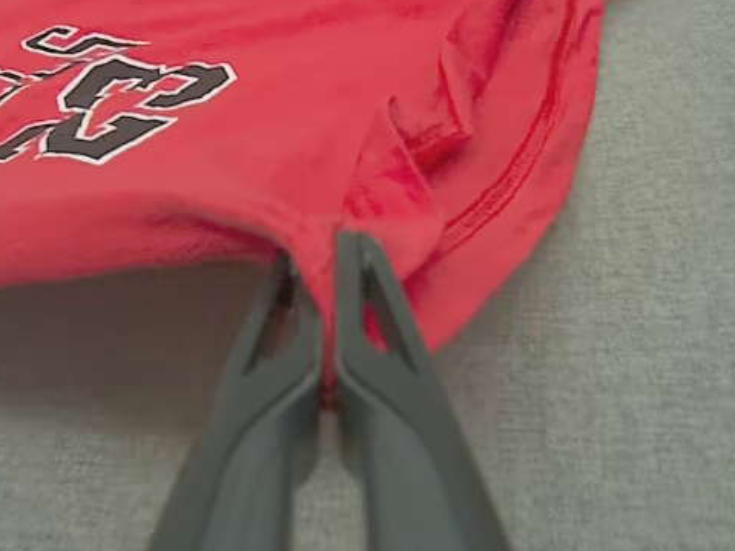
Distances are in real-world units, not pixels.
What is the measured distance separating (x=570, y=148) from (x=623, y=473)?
9.6 cm

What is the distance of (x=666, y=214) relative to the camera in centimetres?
20.6

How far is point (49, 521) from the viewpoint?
174 mm

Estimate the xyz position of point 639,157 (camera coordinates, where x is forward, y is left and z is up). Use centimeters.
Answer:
(22.3, -7.8, 3.4)

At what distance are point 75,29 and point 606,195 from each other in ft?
0.839

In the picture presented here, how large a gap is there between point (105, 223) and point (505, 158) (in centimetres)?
11.2

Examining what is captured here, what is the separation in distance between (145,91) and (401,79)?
0.321 feet

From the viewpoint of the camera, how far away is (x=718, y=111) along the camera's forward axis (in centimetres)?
23.3

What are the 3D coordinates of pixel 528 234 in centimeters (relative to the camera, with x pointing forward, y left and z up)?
(19.5, -4.0, 1.0)

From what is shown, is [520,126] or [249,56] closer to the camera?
[520,126]

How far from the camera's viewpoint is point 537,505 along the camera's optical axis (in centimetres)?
15.9

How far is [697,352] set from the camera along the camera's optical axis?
175mm

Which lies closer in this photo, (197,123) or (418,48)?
(197,123)

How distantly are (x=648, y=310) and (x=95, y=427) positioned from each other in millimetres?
137

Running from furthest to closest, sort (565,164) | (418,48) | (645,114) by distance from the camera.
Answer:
(418,48), (645,114), (565,164)

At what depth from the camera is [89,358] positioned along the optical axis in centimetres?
20.5

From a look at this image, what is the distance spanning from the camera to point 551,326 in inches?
7.35

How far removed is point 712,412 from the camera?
0.545 feet

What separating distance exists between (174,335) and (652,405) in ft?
0.388

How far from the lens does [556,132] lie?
0.222 m

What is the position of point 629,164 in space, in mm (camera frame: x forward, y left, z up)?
(222, -74, 32)

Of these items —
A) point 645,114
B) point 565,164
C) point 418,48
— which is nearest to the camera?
point 565,164
